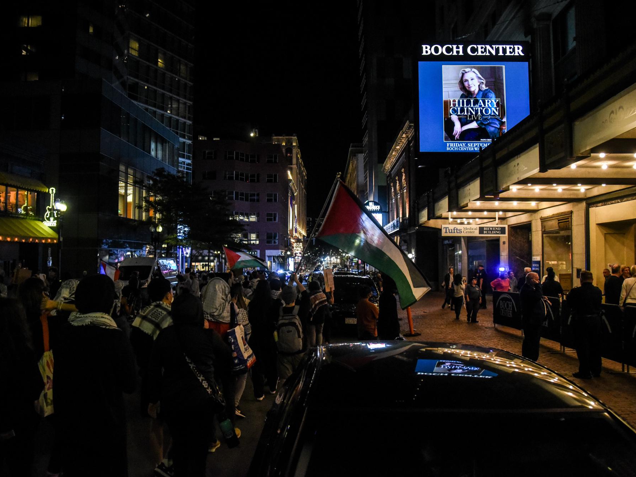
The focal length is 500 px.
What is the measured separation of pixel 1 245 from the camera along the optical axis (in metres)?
30.7

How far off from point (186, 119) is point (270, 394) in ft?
199

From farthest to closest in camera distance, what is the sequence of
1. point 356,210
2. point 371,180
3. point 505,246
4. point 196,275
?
1. point 371,180
2. point 196,275
3. point 505,246
4. point 356,210

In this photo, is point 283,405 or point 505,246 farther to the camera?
point 505,246

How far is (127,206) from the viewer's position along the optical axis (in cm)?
4193

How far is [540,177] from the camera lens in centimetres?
1414

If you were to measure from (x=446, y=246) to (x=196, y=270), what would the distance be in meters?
23.1

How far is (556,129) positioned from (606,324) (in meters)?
4.68

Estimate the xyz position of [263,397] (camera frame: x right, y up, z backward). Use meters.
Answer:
(-0.86, -2.50, -7.82)

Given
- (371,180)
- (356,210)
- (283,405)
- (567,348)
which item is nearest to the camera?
(283,405)

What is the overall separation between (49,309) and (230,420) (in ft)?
8.27

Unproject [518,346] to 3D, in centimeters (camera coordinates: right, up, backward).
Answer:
(505, -272, -1262)

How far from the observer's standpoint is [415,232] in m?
40.1

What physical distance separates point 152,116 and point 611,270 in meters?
41.2

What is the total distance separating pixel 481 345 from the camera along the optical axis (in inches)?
526

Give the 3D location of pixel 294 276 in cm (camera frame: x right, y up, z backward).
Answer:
(-41, -65, -856)

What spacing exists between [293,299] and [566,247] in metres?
16.6

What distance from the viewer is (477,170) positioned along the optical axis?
58.8 ft

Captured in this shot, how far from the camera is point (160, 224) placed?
34.8 m

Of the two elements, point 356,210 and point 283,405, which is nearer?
point 283,405

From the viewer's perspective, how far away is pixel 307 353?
375 centimetres

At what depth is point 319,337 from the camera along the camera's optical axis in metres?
9.42
